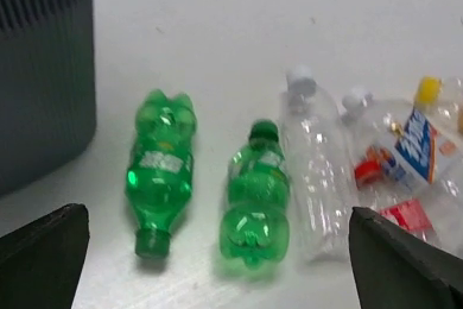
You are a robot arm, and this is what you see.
**Question:** Which horizontal direction does the red label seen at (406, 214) take toward the green bottle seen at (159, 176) in this image, right or left?
**Answer:** Left

**Question:** Does the green bottle stay within the width that fits between gripper fingers opened to 2 centimetres? (Y/N)
**Answer:** N

